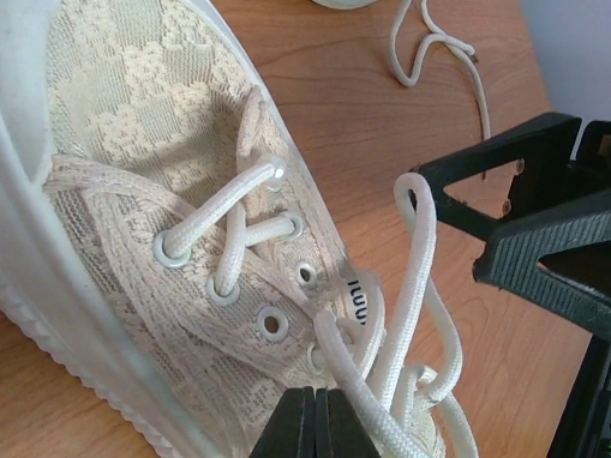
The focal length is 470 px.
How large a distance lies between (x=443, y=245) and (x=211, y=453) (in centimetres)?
22.9

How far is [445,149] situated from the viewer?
0.34m

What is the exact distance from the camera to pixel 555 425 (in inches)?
14.82

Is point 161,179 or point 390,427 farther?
point 161,179

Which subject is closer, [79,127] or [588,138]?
[79,127]

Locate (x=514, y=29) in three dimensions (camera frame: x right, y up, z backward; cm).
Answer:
(23.5, 22.4, -52.9)

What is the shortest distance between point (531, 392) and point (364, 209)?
22.7 centimetres

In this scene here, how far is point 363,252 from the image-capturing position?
24.2cm

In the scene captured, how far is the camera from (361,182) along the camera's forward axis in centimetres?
25.4

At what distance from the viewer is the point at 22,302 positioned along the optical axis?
0.356 ft

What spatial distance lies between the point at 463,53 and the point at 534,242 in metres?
0.30

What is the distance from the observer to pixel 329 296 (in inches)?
5.58

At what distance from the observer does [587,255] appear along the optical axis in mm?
177

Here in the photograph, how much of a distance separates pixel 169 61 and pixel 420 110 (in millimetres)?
228

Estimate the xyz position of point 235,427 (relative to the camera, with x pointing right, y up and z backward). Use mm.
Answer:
(-16, -45, -105)

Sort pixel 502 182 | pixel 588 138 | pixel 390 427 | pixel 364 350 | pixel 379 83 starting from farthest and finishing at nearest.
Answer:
pixel 502 182
pixel 379 83
pixel 588 138
pixel 364 350
pixel 390 427

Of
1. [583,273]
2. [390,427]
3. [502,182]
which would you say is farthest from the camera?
[502,182]

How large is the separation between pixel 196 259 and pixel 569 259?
147 mm

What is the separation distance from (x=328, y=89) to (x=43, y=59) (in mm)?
172

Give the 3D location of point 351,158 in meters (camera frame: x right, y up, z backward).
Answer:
(0.024, 0.037, -0.251)

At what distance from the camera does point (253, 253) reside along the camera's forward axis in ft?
0.42

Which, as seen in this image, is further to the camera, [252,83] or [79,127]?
[252,83]

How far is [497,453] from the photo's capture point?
11.72 inches
